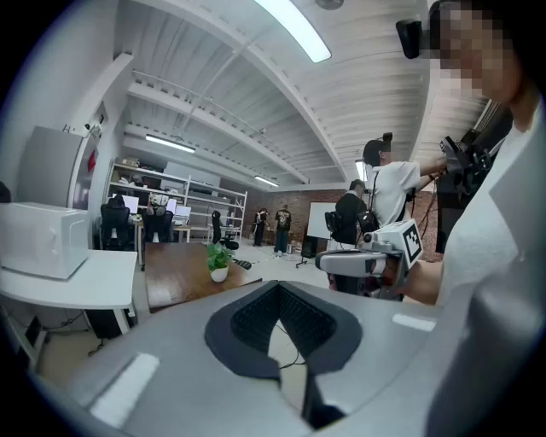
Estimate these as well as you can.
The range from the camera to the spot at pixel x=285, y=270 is 9.4ft.
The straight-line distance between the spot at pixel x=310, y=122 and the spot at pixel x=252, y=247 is 13.2ft.
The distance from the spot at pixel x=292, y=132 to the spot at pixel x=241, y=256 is 10.5ft.
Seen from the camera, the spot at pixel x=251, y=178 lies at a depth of 16.6ft.
